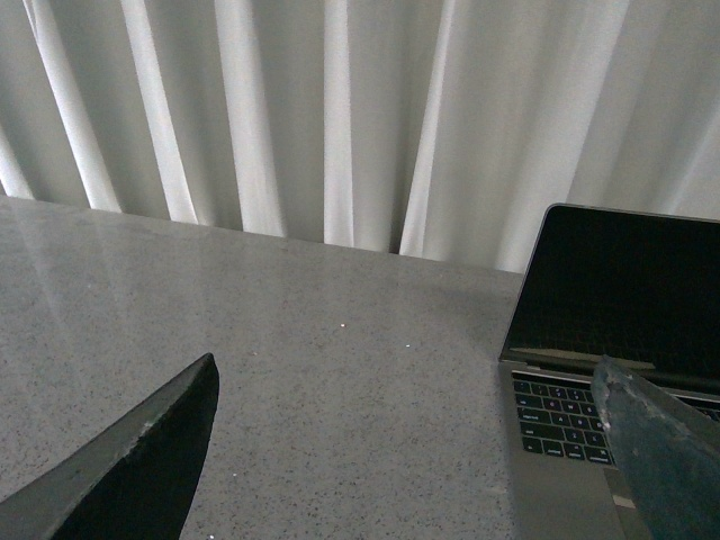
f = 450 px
1. How far does point (x=236, y=448) lie from the point of view of this shot?
A) 403 mm
B) 1085 mm
C) 661 mm
D) 245 mm
A)
2. Work out how far point (x=137, y=234) is from point (x=311, y=97).
A) 563 mm
B) 372 mm
B)
3. Please tell me the depth of point (x=311, y=97) as seen from the camera.
A) 938 mm
B) 639 mm
B)
4. From the camera, how far is point (x=694, y=52)?
A) 350 mm
B) 760 mm
C) 516 mm
D) 237 mm
C)
5. Tell me the distance between point (x=257, y=350) and point (x=236, y=448).
A) 134 mm
B) 292 mm
A)
6. point (x=137, y=234) or point (x=257, y=350) nearer to camera
A) point (x=257, y=350)
B) point (x=137, y=234)
A)
